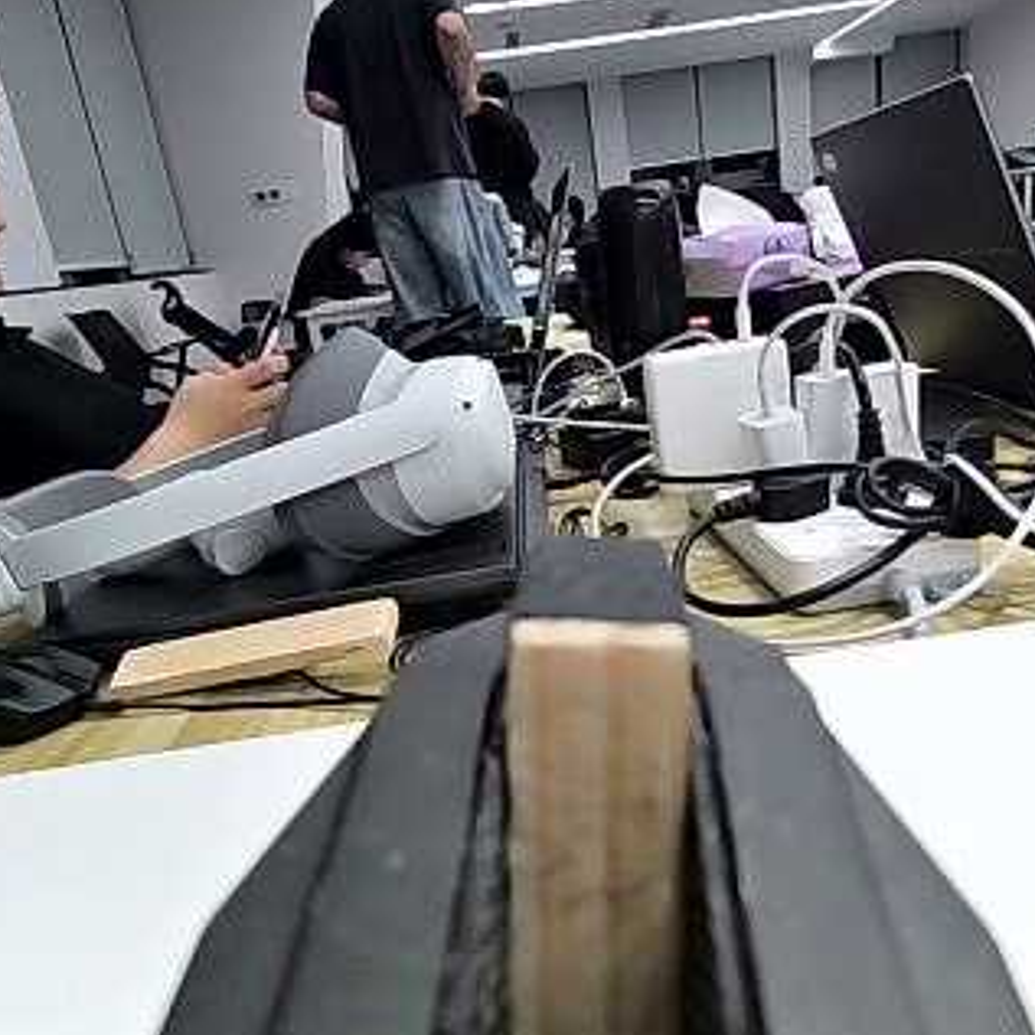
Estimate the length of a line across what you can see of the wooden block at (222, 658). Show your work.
Actual size: about 12.6 cm
Edge pixels: (112, 677), (396, 629)
Size in the image = sqrt((396 - 112)^2 + (677 - 629)^2) = 288 px
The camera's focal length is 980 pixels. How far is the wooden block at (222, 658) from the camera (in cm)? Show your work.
Depth = focal length * actual size / size in the image = 980 * 12.6 / 288 = 42.9 cm
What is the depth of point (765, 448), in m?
0.491
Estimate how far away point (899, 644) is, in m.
0.371
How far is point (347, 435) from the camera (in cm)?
44.9
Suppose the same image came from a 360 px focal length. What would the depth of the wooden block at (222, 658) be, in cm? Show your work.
Depth = focal length * actual size / size in the image = 360 * 12.6 / 288 = 15.8 cm
